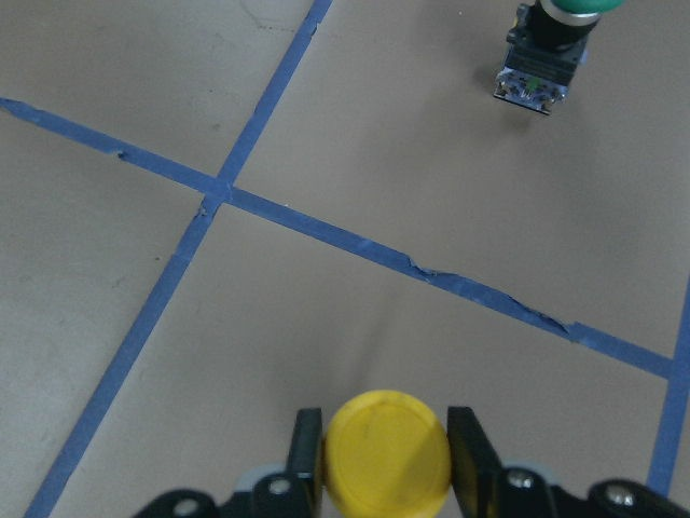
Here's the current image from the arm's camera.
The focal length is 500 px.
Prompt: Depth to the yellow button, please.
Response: 5.9 inches.

